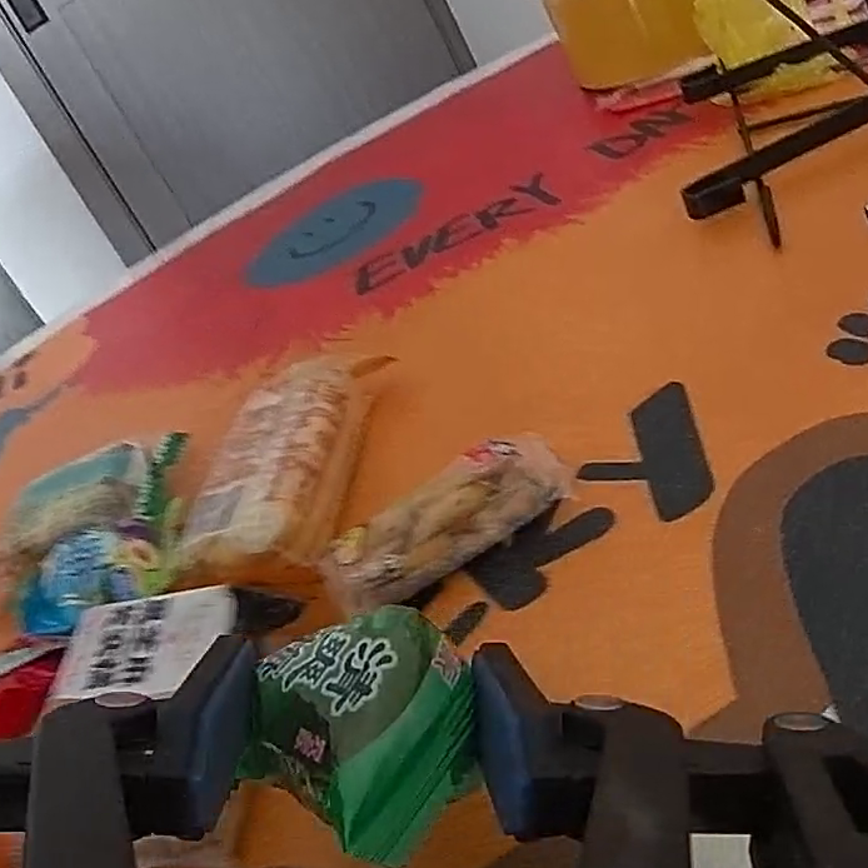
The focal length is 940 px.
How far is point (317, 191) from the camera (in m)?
0.51
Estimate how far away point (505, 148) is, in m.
0.43
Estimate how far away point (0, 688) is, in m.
0.25
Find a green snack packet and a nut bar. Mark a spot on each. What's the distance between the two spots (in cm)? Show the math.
Green snack packet: at (368, 738), depth ≈ 11.7 cm
Nut bar: at (443, 524), depth ≈ 22.1 cm
Gap in the image plane ≈ 2.6 cm
Depth gap = 22.1 - 11.7 = 10.4 cm
Distance = √(gap in the image plane² + depth gap²) = √(2.6² + 10.4²) = 10.7 cm
